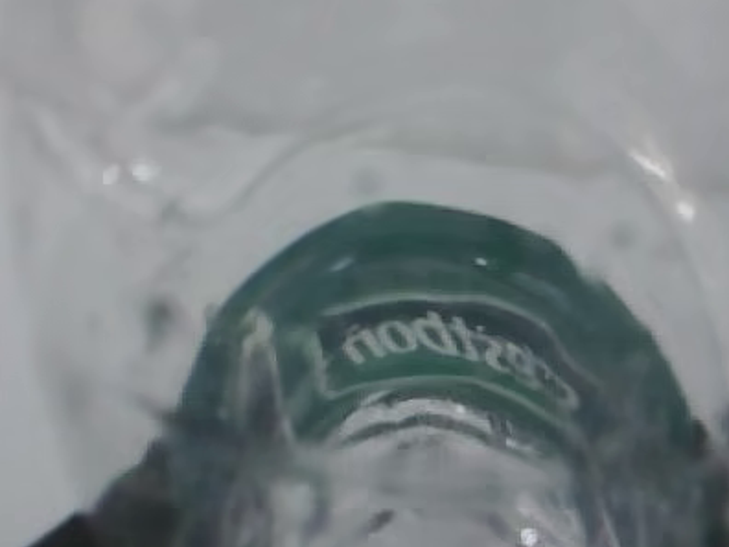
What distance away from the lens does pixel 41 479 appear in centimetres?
32.2

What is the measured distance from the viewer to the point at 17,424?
13.35 inches

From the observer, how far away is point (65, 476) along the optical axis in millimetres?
323

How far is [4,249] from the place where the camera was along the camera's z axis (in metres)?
0.408
